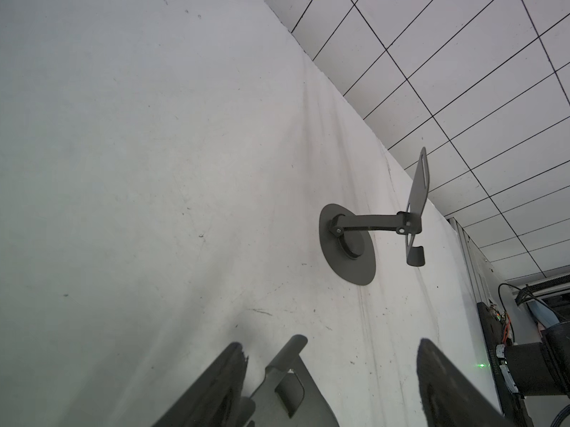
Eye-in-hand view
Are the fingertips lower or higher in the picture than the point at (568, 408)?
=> higher
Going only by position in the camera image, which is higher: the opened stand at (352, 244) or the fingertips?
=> the opened stand at (352, 244)
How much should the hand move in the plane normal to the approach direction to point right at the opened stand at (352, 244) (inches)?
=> right: 1.2 inches, down: 1.8 inches
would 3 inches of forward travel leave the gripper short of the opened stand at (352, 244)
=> yes
